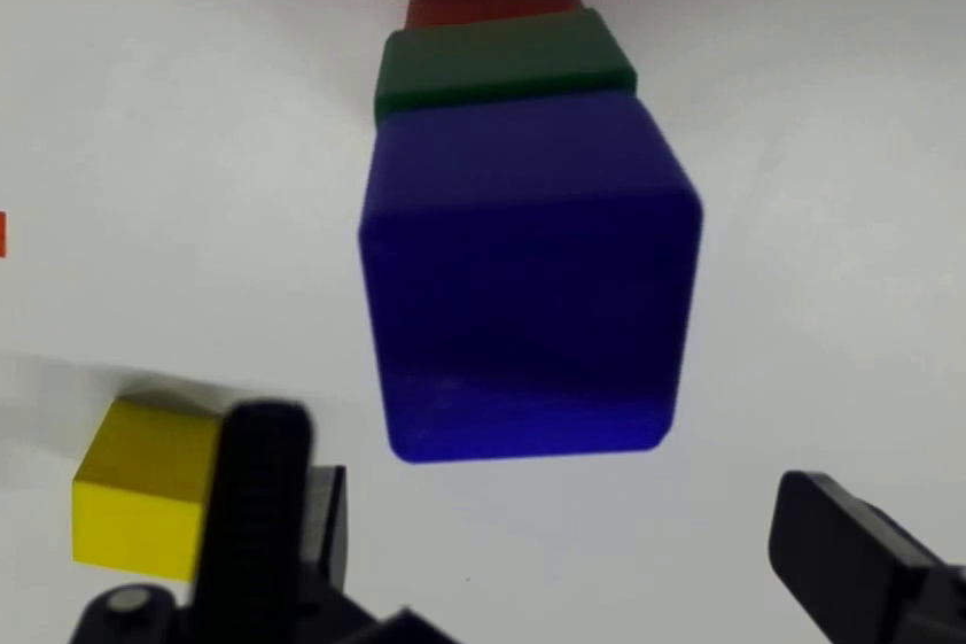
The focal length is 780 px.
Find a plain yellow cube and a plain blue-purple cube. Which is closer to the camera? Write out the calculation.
Plain yellow cube: pixel (142, 481), depth ≈ 30.0 cm
Plain blue-purple cube: pixel (530, 231), depth ≈ 11.3 cm
Compare the depths: 11.3 < 30.0
Closer to the camera: plain blue-purple cube
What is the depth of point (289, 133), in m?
0.257
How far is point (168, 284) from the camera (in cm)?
29.5
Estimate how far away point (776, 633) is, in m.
0.422
